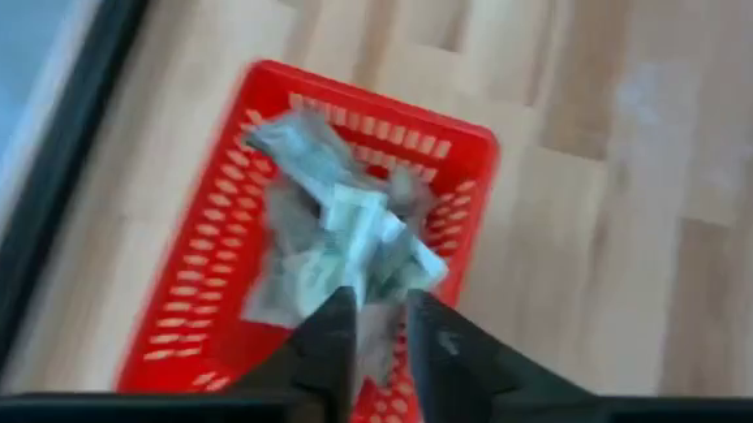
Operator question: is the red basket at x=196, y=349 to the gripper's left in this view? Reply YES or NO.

YES

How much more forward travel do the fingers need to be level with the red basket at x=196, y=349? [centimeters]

7

